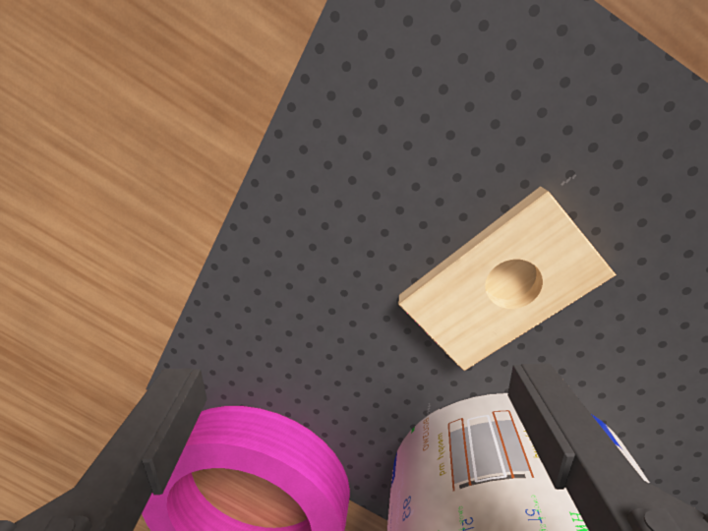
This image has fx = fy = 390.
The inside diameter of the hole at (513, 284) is 0.8in.
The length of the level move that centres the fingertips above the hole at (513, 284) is 2.2in.
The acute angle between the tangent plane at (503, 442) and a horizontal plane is 88°.
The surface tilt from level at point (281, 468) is 1°.
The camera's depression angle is 66°.
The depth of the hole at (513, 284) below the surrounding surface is 0.3in.
